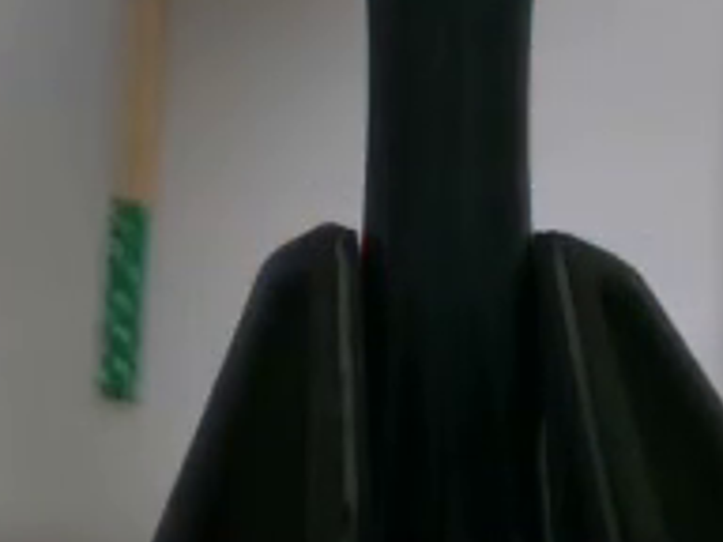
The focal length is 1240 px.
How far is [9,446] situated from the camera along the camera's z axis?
45.4 centimetres

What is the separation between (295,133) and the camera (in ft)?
1.540

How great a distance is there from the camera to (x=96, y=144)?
46.5cm

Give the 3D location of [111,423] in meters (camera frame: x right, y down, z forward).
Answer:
(-0.092, 0.056, 0.456)

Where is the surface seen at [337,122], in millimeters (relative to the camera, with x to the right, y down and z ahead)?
(-9, -56, 469)

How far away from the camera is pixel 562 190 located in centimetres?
47.1

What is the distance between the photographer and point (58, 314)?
45.8cm

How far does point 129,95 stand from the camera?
1.536 ft

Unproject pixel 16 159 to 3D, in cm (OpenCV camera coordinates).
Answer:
(-12.8, -4.2, 46.2)

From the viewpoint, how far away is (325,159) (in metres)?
0.470

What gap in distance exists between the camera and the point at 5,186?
0.461m

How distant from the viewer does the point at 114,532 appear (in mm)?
451
